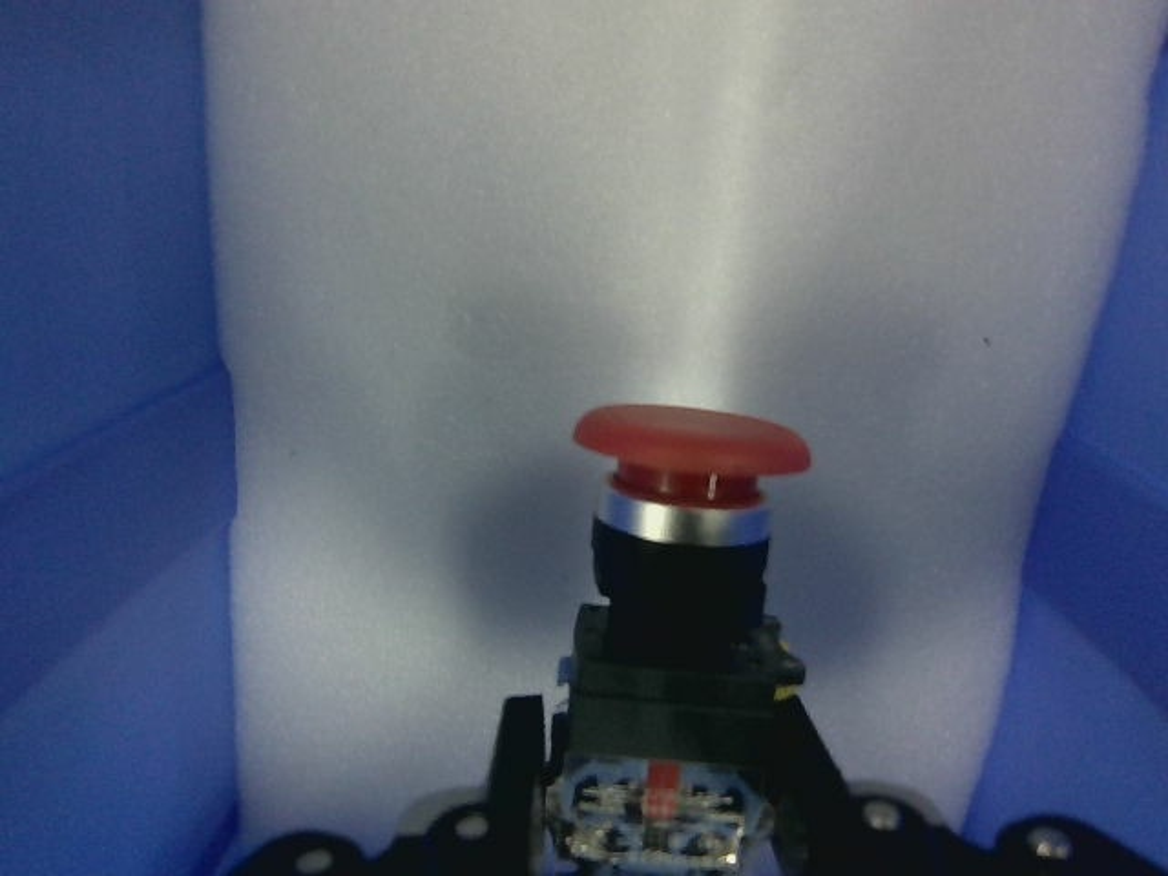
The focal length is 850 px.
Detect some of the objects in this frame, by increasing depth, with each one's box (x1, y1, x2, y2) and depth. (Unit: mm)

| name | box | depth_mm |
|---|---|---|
| blue plastic bin | [0, 0, 1168, 876] | 138 |
| white foam sheet | [206, 0, 1166, 849] | 167 |

